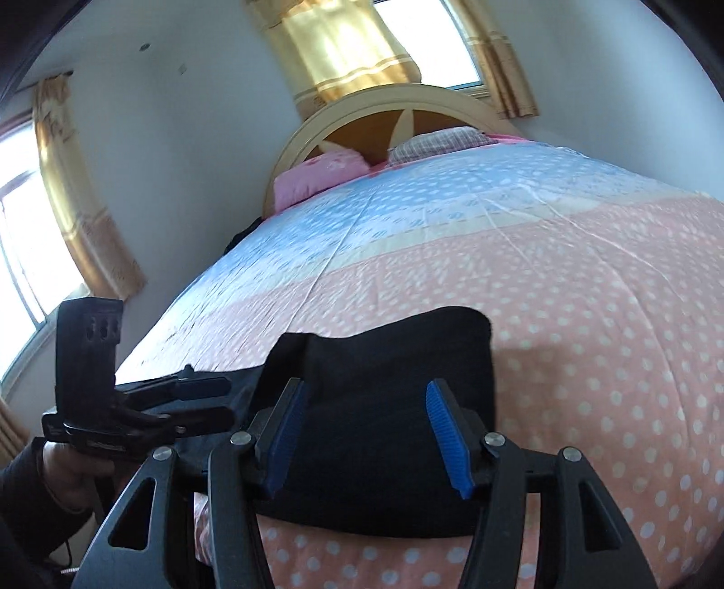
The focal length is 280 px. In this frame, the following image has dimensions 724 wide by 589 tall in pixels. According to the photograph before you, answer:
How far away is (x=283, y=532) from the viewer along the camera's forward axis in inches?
5.55

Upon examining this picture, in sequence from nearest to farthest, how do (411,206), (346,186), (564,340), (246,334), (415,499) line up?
(415,499)
(564,340)
(246,334)
(411,206)
(346,186)

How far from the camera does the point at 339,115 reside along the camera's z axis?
4.853 ft

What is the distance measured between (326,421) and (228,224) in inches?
94.22

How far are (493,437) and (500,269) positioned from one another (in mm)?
239

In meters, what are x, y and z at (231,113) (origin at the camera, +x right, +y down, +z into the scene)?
(-1.012, -1.520, 1.539)

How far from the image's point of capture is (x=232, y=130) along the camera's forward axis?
1.627 metres

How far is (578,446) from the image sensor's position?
0.351 feet

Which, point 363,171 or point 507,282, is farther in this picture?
point 363,171

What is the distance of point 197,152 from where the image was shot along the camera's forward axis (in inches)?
68.16

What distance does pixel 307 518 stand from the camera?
13.8 centimetres

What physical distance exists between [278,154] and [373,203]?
4.687ft

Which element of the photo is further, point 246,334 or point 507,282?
point 246,334

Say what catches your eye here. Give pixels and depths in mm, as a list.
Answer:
- headboard [385,102]: 1385 mm
- dotted pink quilt [588,340]: 150 mm

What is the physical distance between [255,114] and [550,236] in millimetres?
2124

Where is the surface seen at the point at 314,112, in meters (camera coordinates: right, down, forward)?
(-0.338, -1.345, 1.503)

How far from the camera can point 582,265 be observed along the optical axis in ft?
0.707

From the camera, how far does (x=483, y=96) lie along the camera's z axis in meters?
1.247
